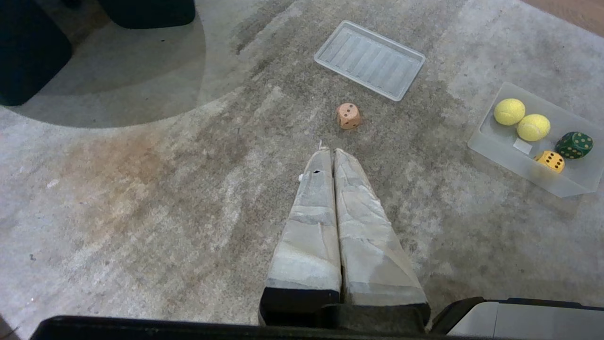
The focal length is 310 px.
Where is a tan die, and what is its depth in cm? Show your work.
Position in the image: (348, 115)
Endpoints: (345, 103), (351, 129)
Size in the image = sqrt((351 - 345)**2 + (129 - 103)**2) = 27 px
Physical size ~ 6.5 cm
Depth = focal length * physical size / size in the image = 310 * 6.5 / 27 = 74.6 cm
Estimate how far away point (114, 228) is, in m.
0.691
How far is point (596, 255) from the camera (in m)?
0.667
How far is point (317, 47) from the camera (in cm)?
88.9
